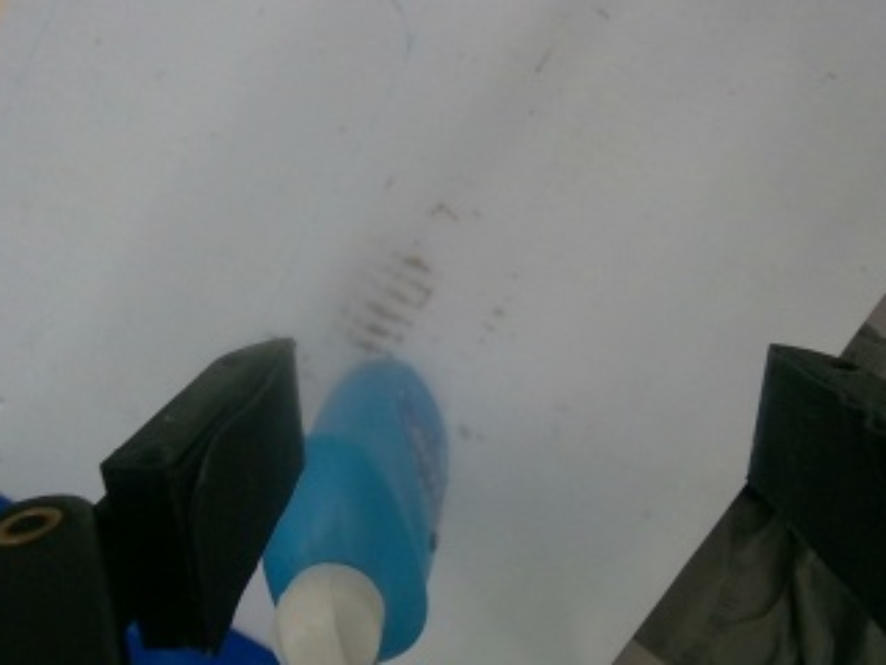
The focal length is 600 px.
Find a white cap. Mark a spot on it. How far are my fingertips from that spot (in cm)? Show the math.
Where the fingertips would meet: at (516, 372), depth ≈ 11.4 cm
White cap: at (328, 616), depth ≈ 17.2 cm
Forward = object depth - fingertip depth = 17.2 - 11.4 = 5.8 cm
Right of the fingertips ≈ -4.9 cm
Down from the fingertips ≈ 7.4 cm
Straight-line distance = √(forward² + right² + down²) = √(5.8² + (-4.9)² + 7.4²) = 10.6 cm
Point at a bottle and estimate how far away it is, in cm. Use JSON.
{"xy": [353, 541], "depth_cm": 19.4}
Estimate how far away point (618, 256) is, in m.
0.344
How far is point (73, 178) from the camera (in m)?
0.341
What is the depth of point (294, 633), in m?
0.173
